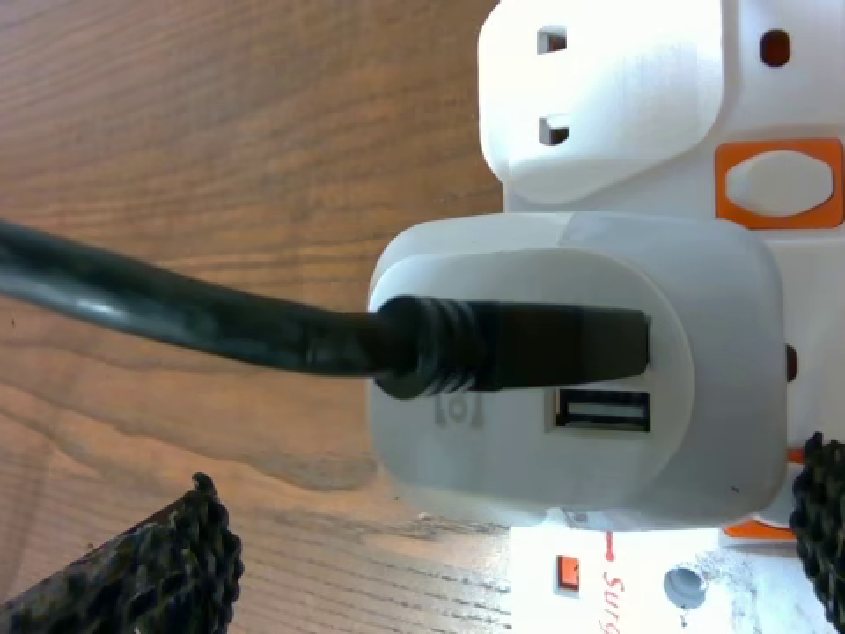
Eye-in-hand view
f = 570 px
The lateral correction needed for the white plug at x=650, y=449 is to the right.
